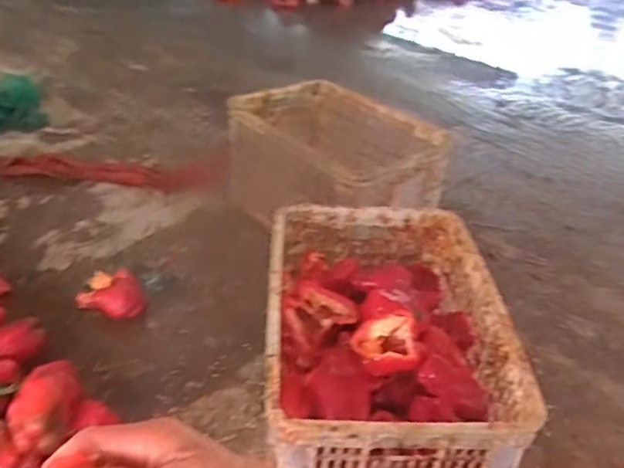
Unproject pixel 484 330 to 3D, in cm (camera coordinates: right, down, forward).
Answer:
(28.7, 16.1, 92.7)

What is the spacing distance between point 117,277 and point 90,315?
0.106 meters

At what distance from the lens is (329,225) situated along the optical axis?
1.115m

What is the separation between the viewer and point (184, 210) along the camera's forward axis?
163.7 centimetres

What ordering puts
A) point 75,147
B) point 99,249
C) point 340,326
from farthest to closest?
point 75,147 → point 99,249 → point 340,326

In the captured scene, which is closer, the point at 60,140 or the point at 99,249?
the point at 99,249

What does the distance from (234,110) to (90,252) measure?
0.524m

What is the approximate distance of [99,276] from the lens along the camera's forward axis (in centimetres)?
128.3

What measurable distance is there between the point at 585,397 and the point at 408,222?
0.510 metres

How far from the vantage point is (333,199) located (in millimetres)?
1302

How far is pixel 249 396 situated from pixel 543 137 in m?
1.885

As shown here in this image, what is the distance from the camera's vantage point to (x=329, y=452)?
2.355 ft

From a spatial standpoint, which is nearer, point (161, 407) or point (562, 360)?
point (161, 407)

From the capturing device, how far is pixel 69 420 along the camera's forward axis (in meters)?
0.919

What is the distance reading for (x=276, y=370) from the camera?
0.736 meters

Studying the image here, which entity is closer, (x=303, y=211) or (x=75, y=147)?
(x=303, y=211)

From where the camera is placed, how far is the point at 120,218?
1.559 m

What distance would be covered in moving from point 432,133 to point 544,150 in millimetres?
1145

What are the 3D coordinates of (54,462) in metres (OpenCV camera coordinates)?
(-0.141, 0.125, 0.305)

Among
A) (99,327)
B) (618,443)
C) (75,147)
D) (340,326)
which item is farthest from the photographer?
(75,147)

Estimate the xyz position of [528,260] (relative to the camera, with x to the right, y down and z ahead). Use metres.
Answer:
(0.614, 0.076, 1.584)

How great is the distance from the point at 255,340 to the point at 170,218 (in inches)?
22.03

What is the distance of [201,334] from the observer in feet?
3.973
